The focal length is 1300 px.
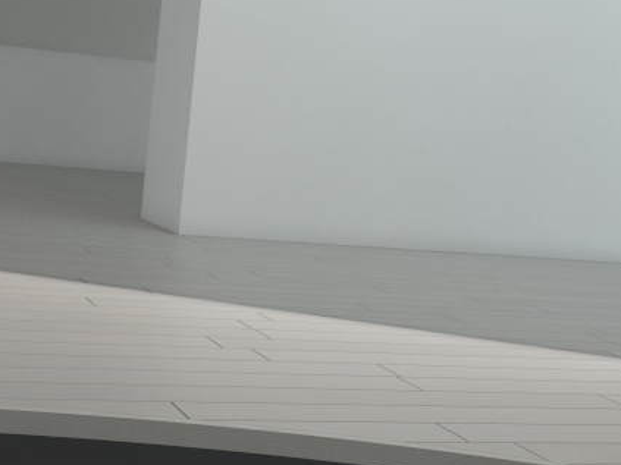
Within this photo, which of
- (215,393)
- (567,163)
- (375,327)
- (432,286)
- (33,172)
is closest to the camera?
(215,393)

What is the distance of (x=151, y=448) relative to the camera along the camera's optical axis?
84.2 inches

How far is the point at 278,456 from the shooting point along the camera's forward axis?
2.14 metres

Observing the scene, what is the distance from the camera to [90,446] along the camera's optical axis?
2.13 m

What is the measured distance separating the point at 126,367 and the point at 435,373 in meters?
0.68

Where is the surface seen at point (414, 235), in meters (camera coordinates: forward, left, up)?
(5.83, -0.47, -0.01)

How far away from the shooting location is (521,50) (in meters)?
5.92

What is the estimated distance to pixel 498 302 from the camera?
4159 mm

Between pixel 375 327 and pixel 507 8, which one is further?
pixel 507 8

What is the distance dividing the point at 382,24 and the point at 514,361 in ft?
9.46

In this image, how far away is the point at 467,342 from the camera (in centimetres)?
328

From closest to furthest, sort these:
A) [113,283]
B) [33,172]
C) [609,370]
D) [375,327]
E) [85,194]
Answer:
[609,370]
[375,327]
[113,283]
[85,194]
[33,172]

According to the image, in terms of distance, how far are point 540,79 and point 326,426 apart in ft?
13.2

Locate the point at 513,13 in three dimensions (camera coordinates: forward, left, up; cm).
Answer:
(588, -93, 100)

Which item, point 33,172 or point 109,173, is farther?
point 109,173

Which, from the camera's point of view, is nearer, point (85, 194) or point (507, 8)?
point (507, 8)

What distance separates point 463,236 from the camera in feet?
19.4

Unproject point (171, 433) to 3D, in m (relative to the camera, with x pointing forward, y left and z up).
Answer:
(2.14, 0.23, -0.32)

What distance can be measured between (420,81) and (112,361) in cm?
342

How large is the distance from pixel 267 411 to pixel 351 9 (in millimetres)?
3574

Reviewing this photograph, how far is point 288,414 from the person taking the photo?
2.27 m

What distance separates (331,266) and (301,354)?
1.90 m

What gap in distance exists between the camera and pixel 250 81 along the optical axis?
5.49m
